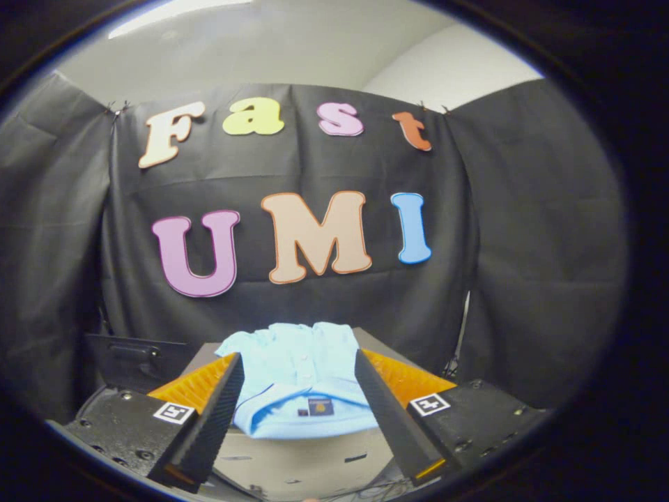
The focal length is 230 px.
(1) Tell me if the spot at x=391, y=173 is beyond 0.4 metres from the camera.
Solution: Yes
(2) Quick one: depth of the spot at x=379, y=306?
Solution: 0.787 metres
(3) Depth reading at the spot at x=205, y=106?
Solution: 0.629 metres
